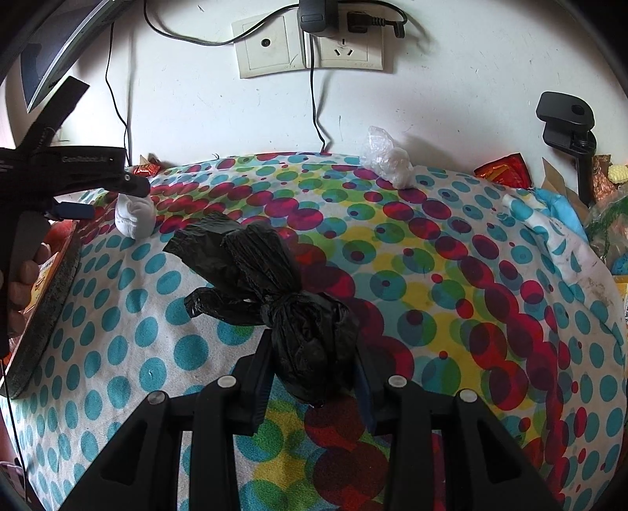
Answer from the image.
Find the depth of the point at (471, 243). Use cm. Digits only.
16.8
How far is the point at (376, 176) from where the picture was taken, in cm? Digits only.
24.2
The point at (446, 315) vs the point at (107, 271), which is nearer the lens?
point at (446, 315)
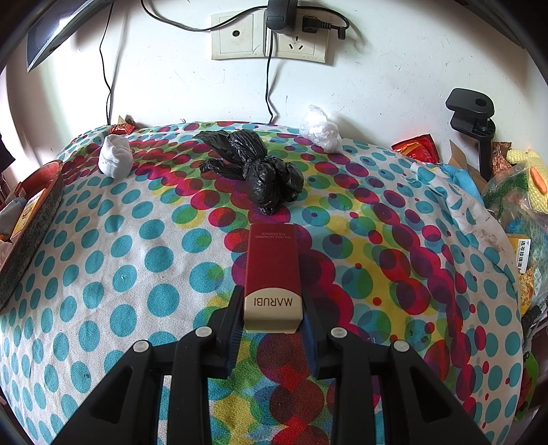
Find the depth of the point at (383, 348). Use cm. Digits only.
6.9
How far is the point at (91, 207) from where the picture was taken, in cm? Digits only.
18.3
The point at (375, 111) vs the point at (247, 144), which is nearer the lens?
point at (247, 144)
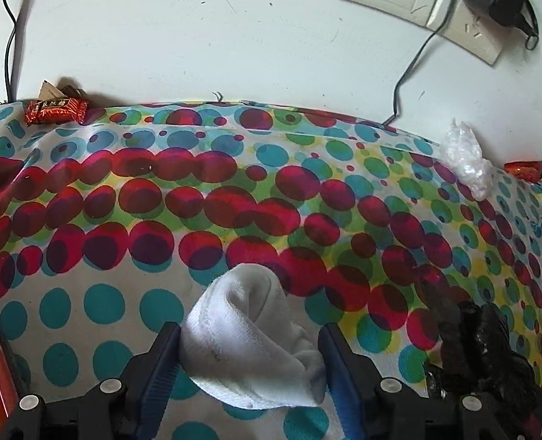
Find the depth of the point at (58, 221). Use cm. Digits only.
15.9
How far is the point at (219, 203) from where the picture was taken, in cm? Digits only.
18.8
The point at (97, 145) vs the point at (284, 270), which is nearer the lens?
point at (284, 270)
